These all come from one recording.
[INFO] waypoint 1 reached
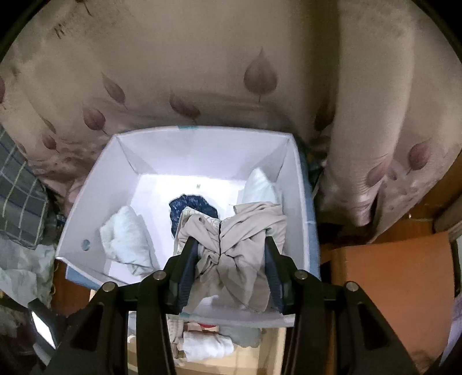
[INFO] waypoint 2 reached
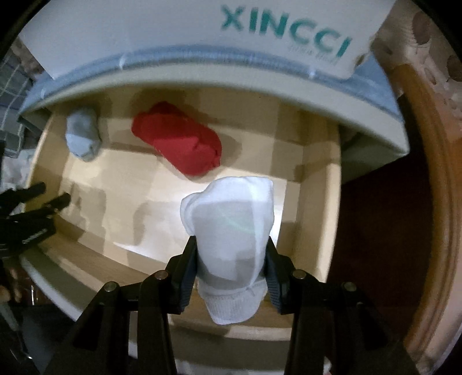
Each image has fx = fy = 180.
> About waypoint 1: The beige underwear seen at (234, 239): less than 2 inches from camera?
no
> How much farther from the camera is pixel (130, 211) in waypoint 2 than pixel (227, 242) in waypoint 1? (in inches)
4.7
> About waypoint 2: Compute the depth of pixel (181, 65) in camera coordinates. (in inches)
4.0
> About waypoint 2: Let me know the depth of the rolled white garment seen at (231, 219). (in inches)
4.0
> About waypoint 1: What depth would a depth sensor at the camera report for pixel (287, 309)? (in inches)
2.6
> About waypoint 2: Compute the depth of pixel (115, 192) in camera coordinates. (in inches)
9.5
